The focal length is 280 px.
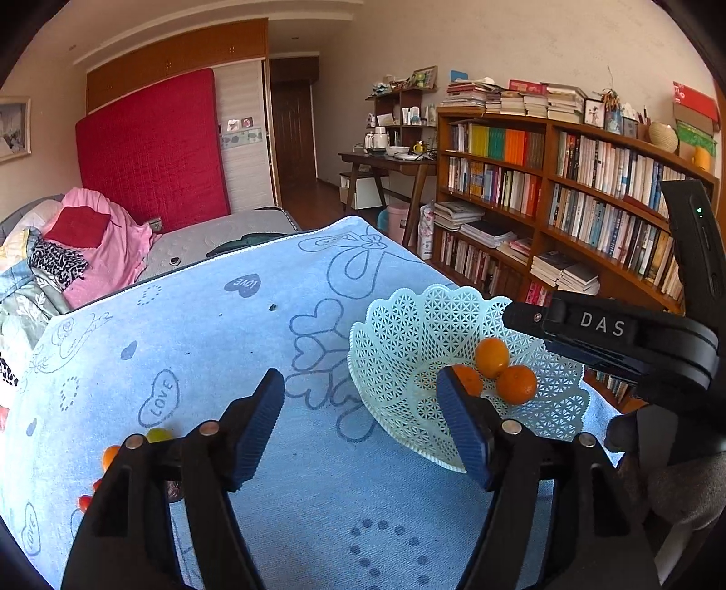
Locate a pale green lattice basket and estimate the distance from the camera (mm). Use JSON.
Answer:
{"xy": [409, 327], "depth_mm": 284}

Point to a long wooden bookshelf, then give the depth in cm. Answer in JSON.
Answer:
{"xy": [567, 182], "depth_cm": 88.3}

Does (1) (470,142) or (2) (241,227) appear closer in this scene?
(1) (470,142)

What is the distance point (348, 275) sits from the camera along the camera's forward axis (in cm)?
42.5

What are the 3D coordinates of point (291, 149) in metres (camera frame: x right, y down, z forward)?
(-1.310, -2.866, 4.706)

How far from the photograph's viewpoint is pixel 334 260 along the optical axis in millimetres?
459

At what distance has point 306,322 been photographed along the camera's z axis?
0.341 m

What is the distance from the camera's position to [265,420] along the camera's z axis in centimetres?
9.4

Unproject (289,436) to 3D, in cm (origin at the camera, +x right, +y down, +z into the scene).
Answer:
(-6.2, 11.9, 21.6)

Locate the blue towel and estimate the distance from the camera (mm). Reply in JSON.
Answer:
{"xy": [204, 345], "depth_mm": 310}

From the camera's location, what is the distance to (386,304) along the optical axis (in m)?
0.271

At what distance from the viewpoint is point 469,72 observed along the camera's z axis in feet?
4.148

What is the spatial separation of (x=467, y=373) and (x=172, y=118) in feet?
10.664

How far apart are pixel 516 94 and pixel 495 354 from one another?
1.368m

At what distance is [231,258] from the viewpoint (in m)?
0.516

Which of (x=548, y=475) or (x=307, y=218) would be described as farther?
(x=307, y=218)

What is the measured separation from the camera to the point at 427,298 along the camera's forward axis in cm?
29.5

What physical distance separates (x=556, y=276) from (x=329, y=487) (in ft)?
4.343

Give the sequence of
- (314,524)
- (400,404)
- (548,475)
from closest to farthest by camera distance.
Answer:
(548,475) → (314,524) → (400,404)

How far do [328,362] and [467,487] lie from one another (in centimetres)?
18.3
